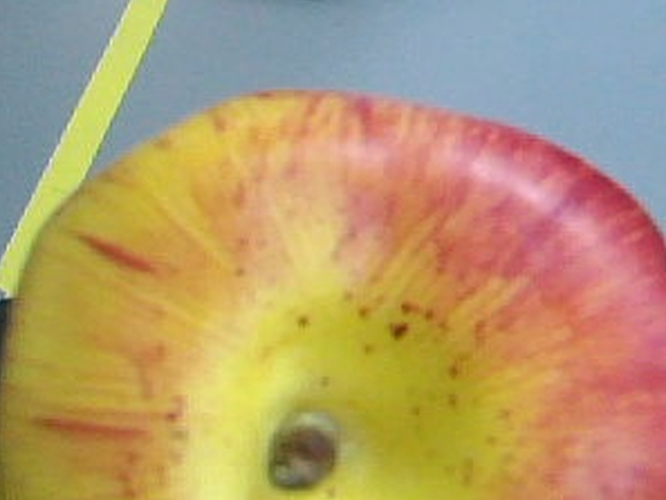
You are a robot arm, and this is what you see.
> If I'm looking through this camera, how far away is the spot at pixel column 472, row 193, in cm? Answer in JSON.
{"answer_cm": 10.0}
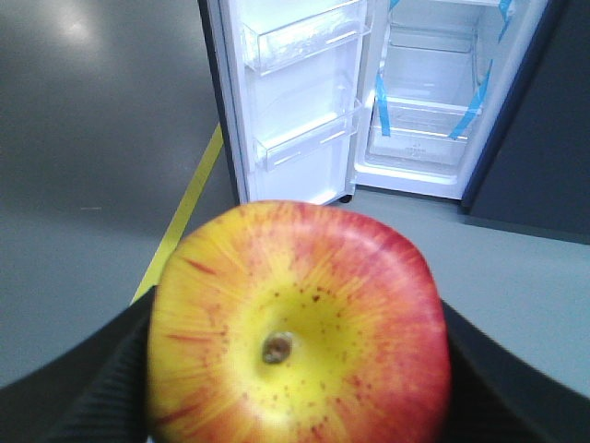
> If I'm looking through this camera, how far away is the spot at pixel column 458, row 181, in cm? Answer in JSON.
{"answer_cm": 143.5}
